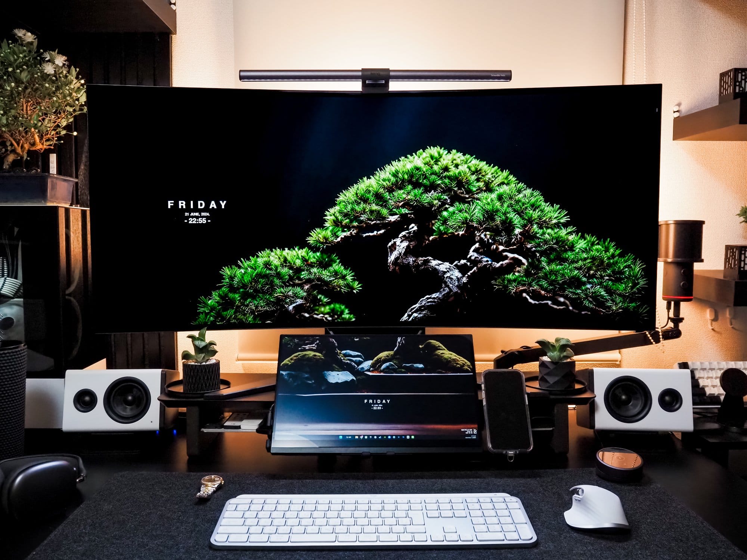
Query: The white mouse at (595, 509) — depth? (in inches) No need to be exact. Leave out the unit.
Result: 36
Query: Which item takes up more length in the real world, the smartphone at (506, 412) or the curved ultrawide monitor at (375, 206)?
Result: curved ultrawide monitor
Query: Need the white wireless keyboard at (371, 522)'s length. (in inches) No need to be exact. Leave out the unit.
Result: 16
Query: From the camera, how far is the white wireless keyboard at (371, 522)? (in inches) No need to be exact. Leave out the unit.
Result: 35
Query: How long is the black cylindrical object at (679, 256)? (in inches) No need to be exact. Leave out the unit.
Result: 7
Query: the black cylindrical object at (679, 256) vs the smartphone at (506, 412), which is further away
Result: black cylindrical object
Query: What is the distance between the camera and the curved ultrawide monitor at (375, 206)? (in inches) No need to be exact. Leave out the unit.
Result: 48
Query: Determine whether the black cylindrical object at (679, 256) is narrower than 2 in. (yes/no)
Result: No
